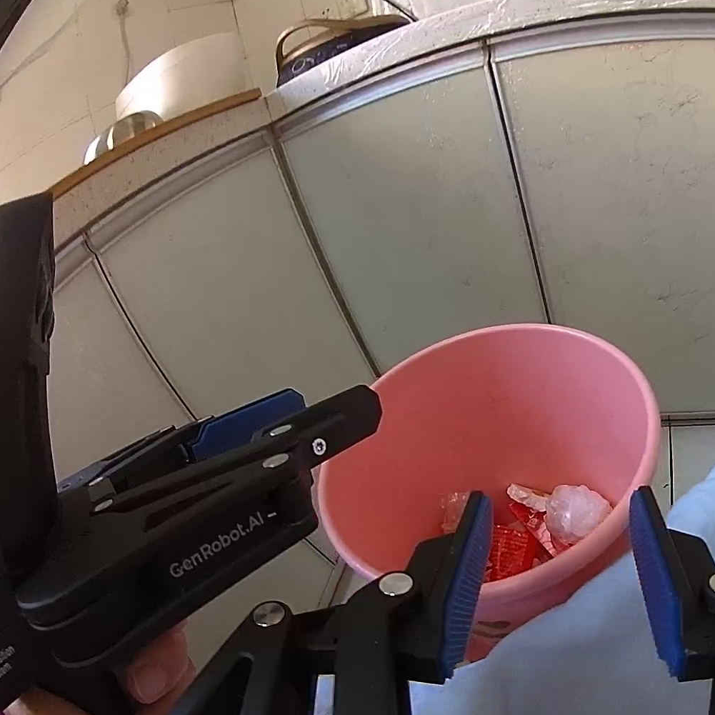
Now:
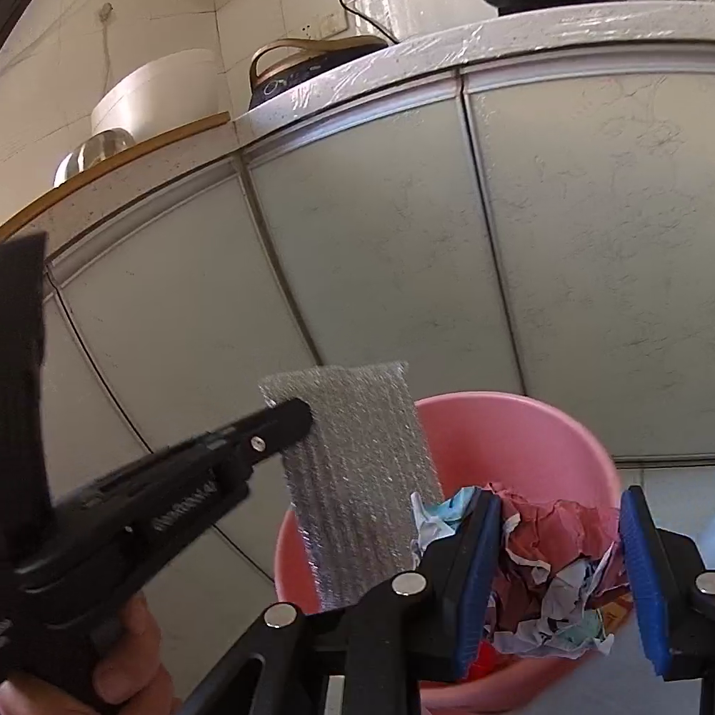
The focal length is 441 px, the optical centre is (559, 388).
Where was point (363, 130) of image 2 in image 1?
[394, 100]
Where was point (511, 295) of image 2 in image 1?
[542, 252]
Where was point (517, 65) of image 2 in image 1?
[541, 35]
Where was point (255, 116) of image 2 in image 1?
[286, 91]
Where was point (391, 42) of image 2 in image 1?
[411, 19]
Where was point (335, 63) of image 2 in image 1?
[361, 40]
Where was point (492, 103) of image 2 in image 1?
[519, 71]
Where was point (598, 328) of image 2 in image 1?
[626, 283]
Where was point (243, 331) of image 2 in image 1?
[279, 295]
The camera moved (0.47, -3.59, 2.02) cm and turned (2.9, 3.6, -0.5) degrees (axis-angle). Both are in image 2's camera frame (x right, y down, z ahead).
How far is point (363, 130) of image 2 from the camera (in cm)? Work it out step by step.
Same point in image 1: (394, 100)
Lens distortion: too large to triangulate
Depth ≈ 46.4 cm
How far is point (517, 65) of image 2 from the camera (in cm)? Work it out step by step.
Same point in image 1: (541, 35)
Lens distortion: too large to triangulate
Depth ≈ 41.0 cm
